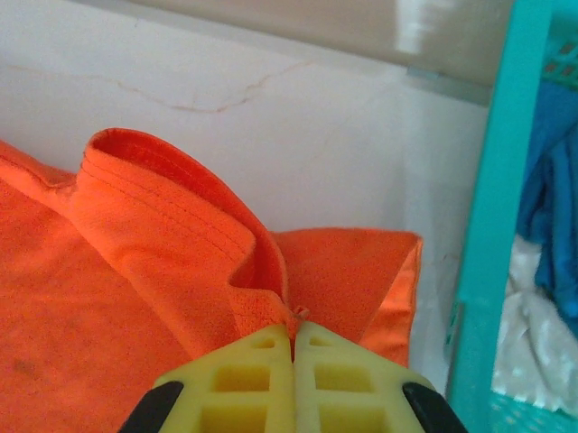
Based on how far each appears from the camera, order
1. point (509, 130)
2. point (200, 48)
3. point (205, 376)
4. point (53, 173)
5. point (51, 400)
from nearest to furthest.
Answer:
point (205, 376) < point (509, 130) < point (51, 400) < point (53, 173) < point (200, 48)

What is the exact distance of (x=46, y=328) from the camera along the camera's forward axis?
0.721 feet

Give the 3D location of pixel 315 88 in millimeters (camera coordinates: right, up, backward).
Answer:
(21, 95, -264)

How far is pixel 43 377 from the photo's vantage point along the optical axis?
0.211 metres

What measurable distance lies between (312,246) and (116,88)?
19.1 cm

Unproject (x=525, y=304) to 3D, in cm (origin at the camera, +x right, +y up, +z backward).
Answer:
(13.5, -5.0, -19.9)

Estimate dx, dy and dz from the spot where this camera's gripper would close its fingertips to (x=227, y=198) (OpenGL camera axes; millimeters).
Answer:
(-26, 41, -51)

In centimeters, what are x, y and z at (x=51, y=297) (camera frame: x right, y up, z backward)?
(-15.1, -5.2, -22.5)

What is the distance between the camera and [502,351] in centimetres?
19.5

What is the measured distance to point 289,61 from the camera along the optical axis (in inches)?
10.62

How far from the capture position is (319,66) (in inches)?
10.58

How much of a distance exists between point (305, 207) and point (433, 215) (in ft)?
0.282

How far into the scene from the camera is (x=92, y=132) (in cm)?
25.8

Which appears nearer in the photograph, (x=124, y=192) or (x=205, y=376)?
(x=205, y=376)

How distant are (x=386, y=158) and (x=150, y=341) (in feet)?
0.641

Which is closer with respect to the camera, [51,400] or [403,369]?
[403,369]

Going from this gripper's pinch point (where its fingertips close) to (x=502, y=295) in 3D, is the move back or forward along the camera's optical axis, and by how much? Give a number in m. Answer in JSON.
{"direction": "forward", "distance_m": 0.029}

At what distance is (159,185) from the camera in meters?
0.142

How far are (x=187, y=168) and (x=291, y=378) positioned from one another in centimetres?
10.7

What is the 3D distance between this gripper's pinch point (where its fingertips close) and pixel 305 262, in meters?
0.116

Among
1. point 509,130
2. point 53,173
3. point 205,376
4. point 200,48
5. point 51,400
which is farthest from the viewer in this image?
point 200,48

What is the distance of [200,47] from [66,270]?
0.622ft

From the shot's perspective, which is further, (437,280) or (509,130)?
(437,280)

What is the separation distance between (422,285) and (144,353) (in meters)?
0.177

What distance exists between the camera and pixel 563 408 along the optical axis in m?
0.187

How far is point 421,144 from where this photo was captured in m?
0.250

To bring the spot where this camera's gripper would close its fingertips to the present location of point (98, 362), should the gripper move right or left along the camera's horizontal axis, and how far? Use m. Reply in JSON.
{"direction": "left", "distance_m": 0.115}
